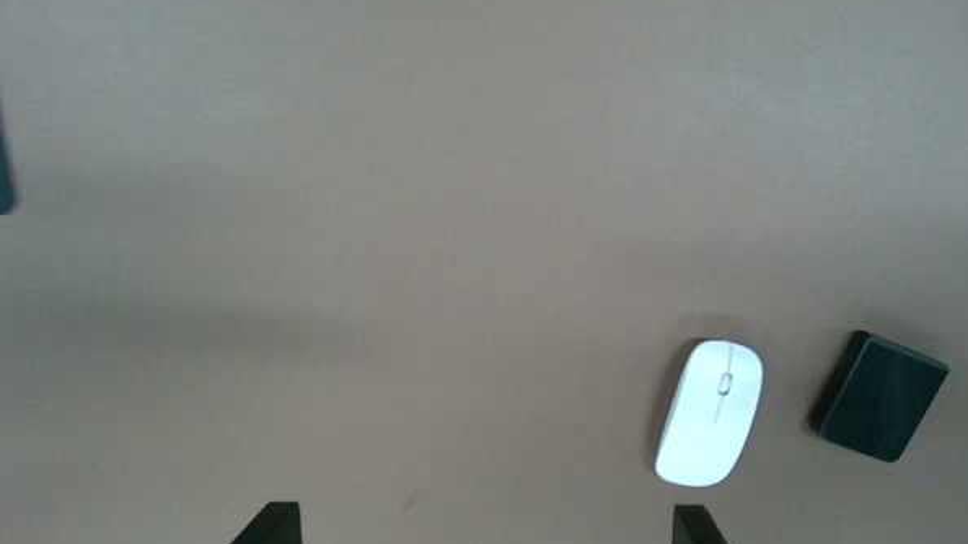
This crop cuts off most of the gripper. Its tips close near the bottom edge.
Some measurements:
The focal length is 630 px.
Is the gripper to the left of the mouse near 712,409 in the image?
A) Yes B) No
A
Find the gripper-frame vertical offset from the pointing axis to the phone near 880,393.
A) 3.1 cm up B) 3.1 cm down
B
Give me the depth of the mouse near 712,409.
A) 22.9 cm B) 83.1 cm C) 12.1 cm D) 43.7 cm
D
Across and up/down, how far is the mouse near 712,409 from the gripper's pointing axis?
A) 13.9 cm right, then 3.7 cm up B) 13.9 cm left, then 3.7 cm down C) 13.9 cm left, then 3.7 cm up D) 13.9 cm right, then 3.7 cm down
D
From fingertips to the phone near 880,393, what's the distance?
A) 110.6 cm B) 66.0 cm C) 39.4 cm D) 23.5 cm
C
